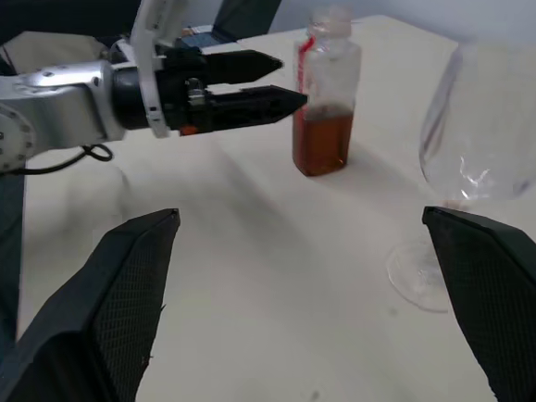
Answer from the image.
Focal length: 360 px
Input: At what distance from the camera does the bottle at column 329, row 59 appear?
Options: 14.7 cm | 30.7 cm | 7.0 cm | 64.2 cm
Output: 30.7 cm
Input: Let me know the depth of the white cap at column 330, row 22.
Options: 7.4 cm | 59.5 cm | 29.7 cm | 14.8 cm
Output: 29.7 cm
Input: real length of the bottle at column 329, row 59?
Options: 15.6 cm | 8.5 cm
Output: 15.6 cm
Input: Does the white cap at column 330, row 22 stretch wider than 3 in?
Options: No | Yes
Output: No
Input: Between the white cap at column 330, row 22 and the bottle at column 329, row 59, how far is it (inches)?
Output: 1.1 in
